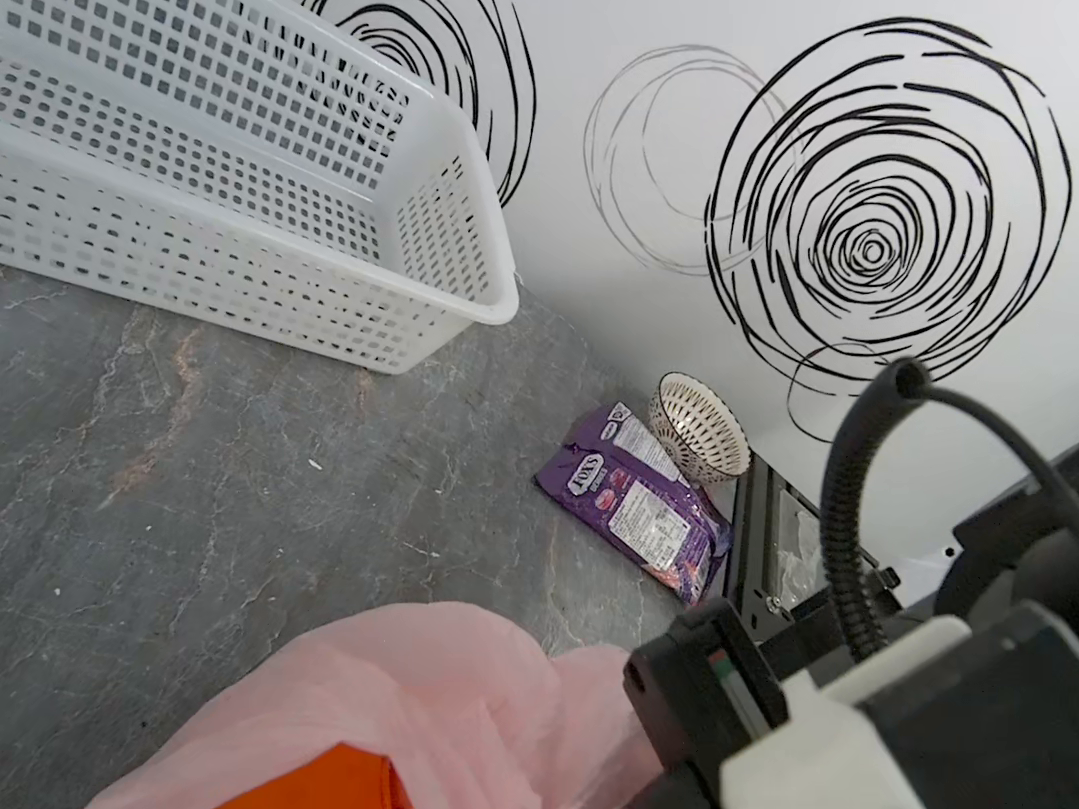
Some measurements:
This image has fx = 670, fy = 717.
Which direction, right or left, would a camera pan that heads toward the basket located at <100, 118>?
left

To set a sponge in the same half of the image as the basket located at <100, 118>, should the robot put it in the left or right half?
left

